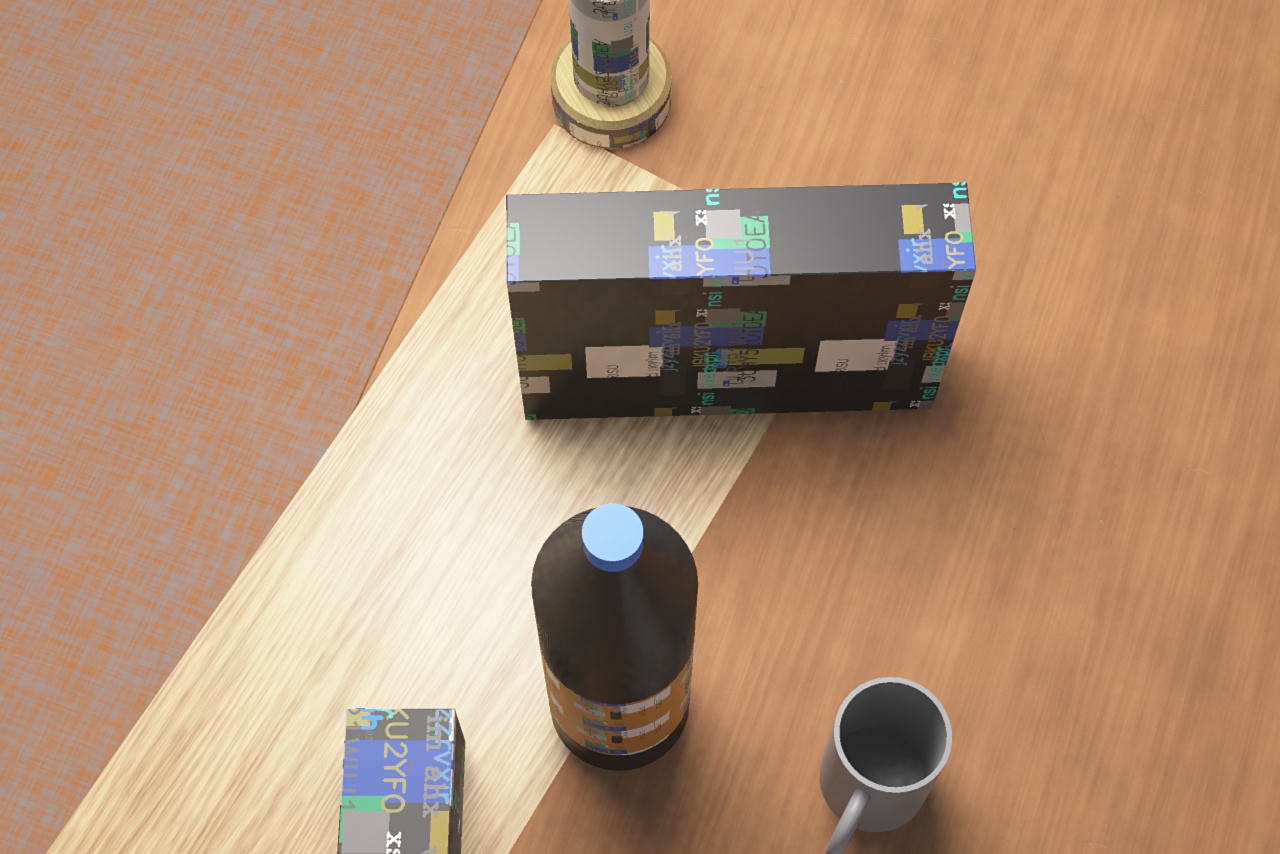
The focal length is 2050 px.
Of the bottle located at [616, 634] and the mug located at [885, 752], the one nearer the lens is the bottle.
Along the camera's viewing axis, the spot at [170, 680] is 1.30 metres out.
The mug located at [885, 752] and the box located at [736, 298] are 0.30 metres apart.
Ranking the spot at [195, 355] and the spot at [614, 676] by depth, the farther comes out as the spot at [195, 355].
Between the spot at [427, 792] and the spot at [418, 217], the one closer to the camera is the spot at [427, 792].
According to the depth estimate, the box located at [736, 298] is 1.21 metres from the camera.
